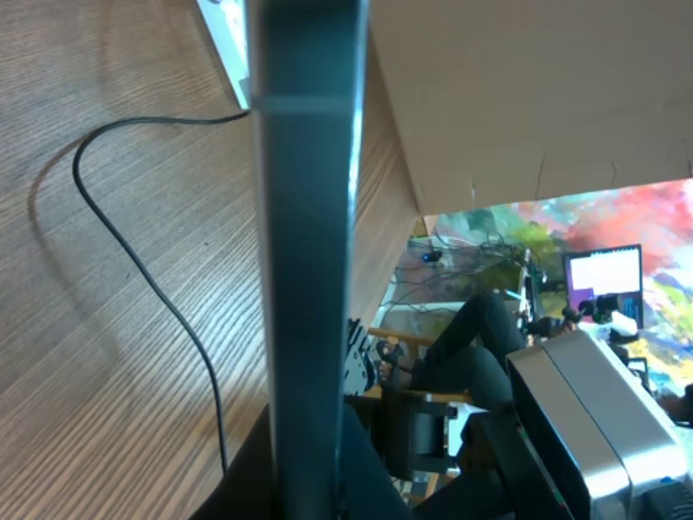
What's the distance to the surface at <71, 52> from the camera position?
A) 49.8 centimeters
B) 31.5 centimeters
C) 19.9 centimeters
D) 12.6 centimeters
B
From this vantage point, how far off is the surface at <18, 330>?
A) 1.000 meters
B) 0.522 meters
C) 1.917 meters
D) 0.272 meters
D
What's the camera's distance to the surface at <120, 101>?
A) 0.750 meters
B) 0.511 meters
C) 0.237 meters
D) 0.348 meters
D
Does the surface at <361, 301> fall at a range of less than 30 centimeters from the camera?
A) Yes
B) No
B
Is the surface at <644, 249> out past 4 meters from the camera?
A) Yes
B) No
B
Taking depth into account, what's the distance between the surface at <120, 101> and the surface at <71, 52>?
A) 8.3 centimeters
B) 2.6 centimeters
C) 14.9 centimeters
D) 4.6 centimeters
D
